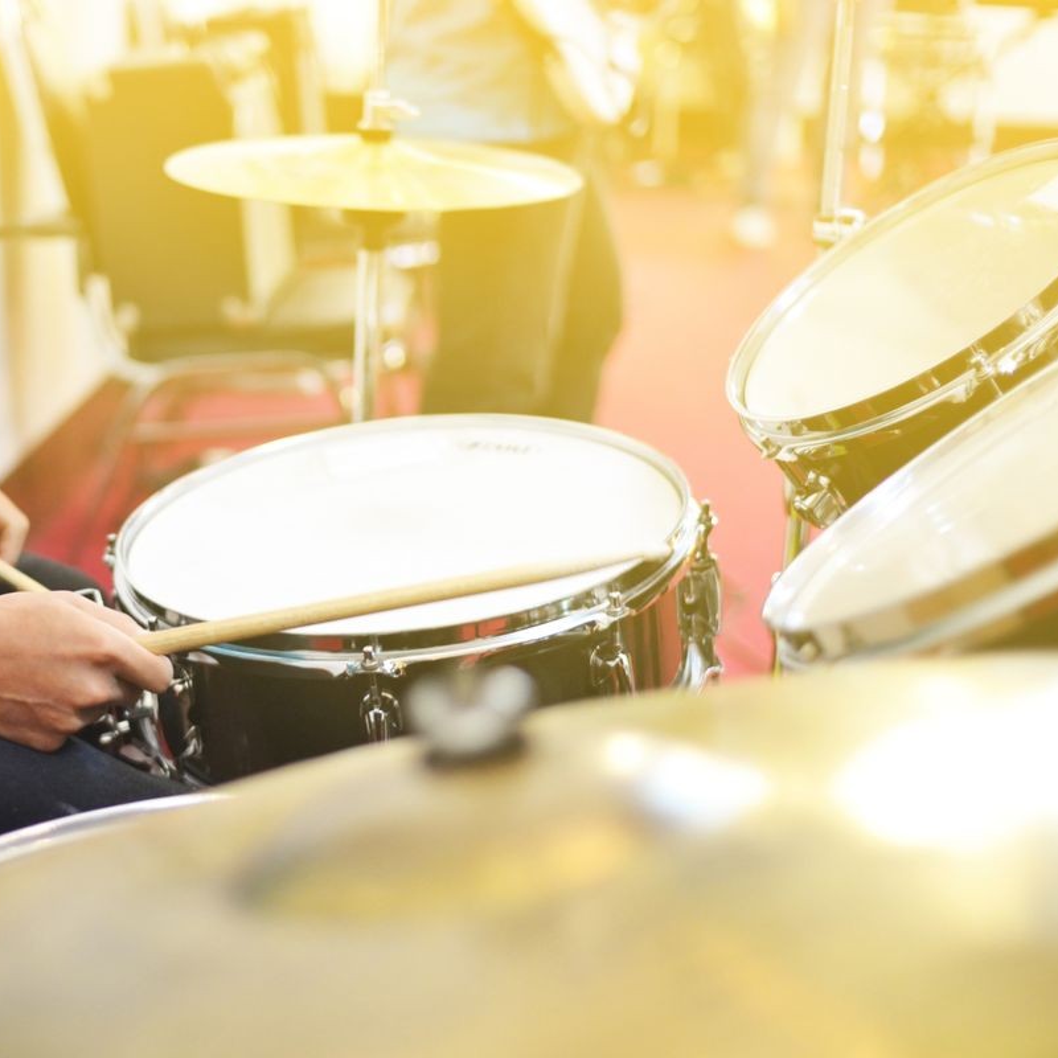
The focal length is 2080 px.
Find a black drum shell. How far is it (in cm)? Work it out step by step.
Pixel: (332, 705)
Endpoints: (165, 733), (680, 638)
Apparent span = √((680 − 165)² + (733 − 638)²) = 524 px
Real span ≈ 31.3 cm
Depth = focal length × real span / apparent span = 2080 × 31.3 / 524 = 124.2 cm
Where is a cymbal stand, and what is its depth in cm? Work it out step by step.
Pixel: (369, 308)
Endpoints: (363, 421), (373, 213)
Apparent span = √((373 − 363)² + (421 − 213)²) = 208 px
Real span ≈ 18.7 cm
Depth = focal length × real span / apparent span = 2080 × 18.7 / 208 = 187.0 cm
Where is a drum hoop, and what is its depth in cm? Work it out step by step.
Pixel: (442, 634)
Endpoints: (113, 581), (694, 542)
Apparent span = √((694 − 113)² + (581 − 542)²) = 582 px
Real span ≈ 34.3 cm
Depth = focal length × real span / apparent span = 2080 × 34.3 / 582 = 122.6 cm
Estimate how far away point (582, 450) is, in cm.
150.5
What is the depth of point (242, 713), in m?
1.24
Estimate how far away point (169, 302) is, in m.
2.54
